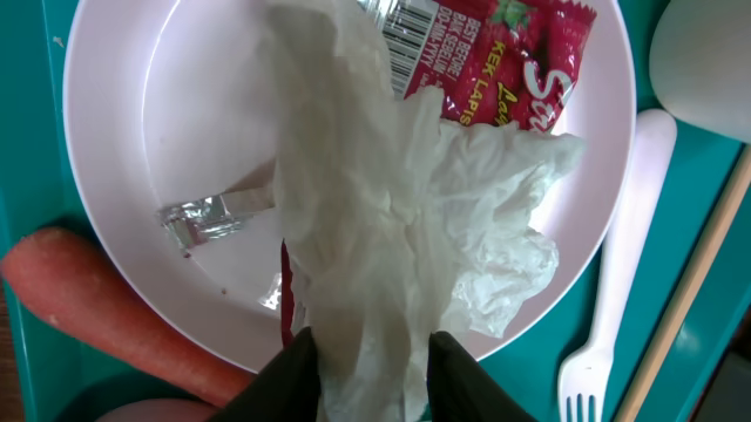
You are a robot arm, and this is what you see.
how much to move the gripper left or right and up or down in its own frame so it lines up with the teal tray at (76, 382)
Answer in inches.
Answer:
left by 5.5, then down by 3.0
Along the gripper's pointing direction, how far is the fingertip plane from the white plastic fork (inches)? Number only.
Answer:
2.3
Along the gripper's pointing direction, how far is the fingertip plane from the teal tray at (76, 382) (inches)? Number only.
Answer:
2.0
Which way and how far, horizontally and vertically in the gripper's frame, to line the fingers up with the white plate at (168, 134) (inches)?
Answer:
left by 2.9, then up by 1.5
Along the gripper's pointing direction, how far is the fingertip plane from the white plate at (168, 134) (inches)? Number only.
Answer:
2.6
